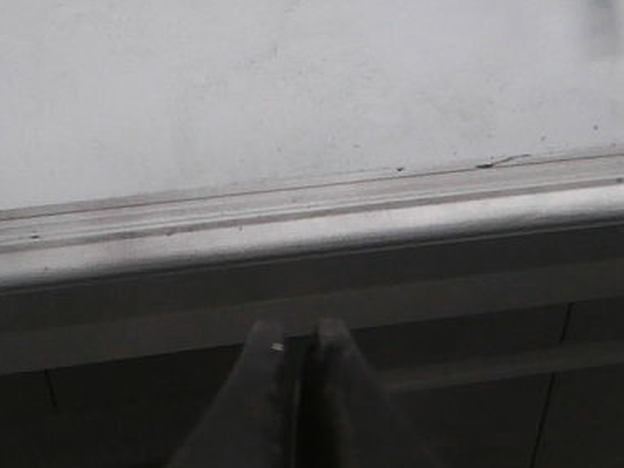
- I'm trying to tell which is farther from the camera, the spot at pixel (623, 63) or the spot at pixel (246, 422).
[A] the spot at pixel (246, 422)
[B] the spot at pixel (623, 63)
- B
- The spot at pixel (387, 221) from the spot at pixel (623, 63), distance?
[A] 5.0 centimeters
[B] 8.2 centimeters
- B
- At what distance from the camera does the spot at pixel (429, 52) appear?
[A] 35.9 centimeters
[B] 58.1 centimeters
[C] 22.2 centimeters
- C
- The spot at pixel (228, 141) is how far from the camera?
[A] 33.0 centimeters
[B] 21.6 centimeters
[C] 9.3 centimeters
[D] 14.2 centimeters
- B
- Please report the distance between the lens and the spot at pixel (387, 221).
[A] 21.7 centimeters
[B] 47.7 centimeters
- A
- From the camera, how far is the spot at pixel (115, 60)?
[A] 21.2 centimeters
[B] 43.0 centimeters
[C] 87.2 centimeters
- A
- Tell me the distance between the camera and the spot at pixel (621, 165).
[A] 43.2 centimeters
[B] 22.7 centimeters
[C] 82.1 centimeters
[D] 12.0 centimeters
- B
